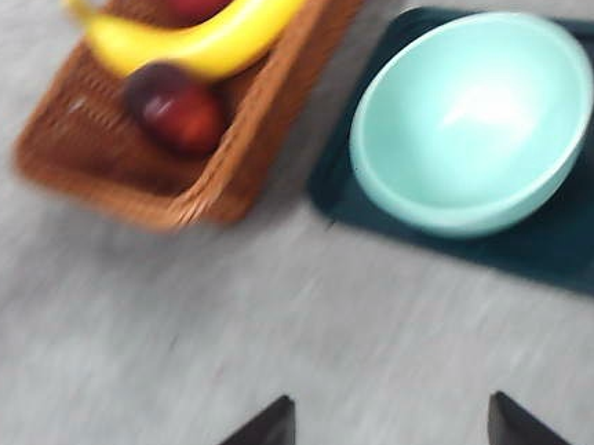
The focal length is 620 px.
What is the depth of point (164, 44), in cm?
42.7
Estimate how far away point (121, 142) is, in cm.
47.3
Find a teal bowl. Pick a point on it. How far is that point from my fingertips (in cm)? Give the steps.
Where the fingertips would meet: pixel (393, 414), depth ≈ 12.3 cm
Teal bowl: pixel (470, 123), depth ≈ 36.5 cm
Forward = object depth − fingertip depth = 36.5 − 12.3 = 24.2 cm
Right of the fingertips ≈ 4.7 cm
Down from the fingertips ≈ -11.3 cm
Distance = √(forward² + right² + down²) = √(24.2² + 4.7² + (-11.3)²) = 27.1 cm
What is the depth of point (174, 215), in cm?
35.1
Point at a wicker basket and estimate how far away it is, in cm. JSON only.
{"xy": [82, 149], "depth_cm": 45.6}
